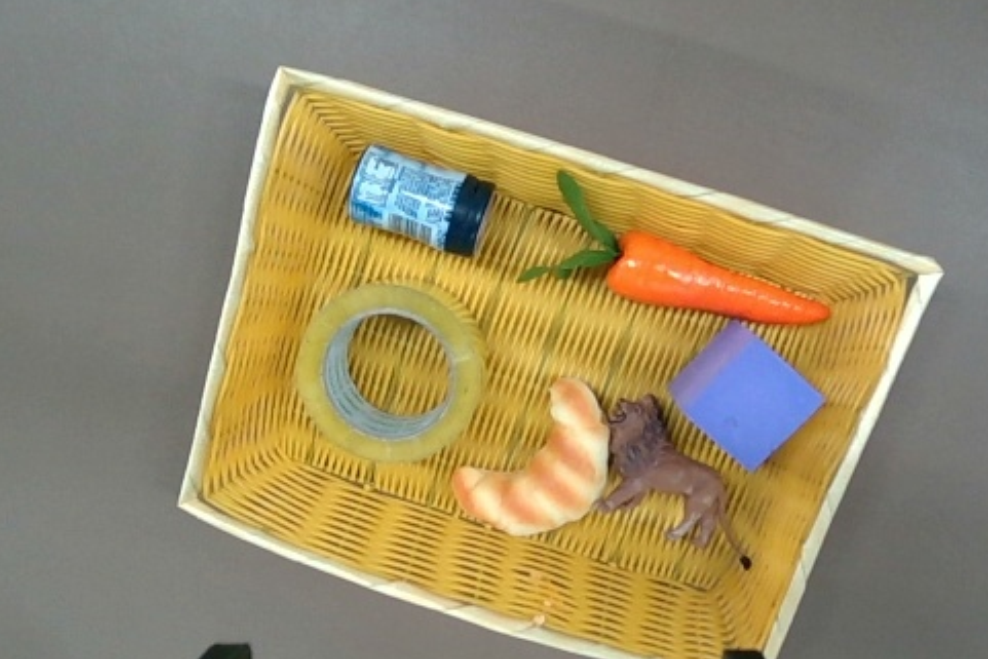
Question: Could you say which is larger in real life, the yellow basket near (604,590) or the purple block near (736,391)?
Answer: The yellow basket

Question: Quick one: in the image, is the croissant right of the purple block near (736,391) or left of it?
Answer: Left

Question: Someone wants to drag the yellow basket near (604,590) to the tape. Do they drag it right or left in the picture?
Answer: Left

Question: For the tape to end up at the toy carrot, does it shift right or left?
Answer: Right

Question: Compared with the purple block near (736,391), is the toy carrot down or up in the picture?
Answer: Up

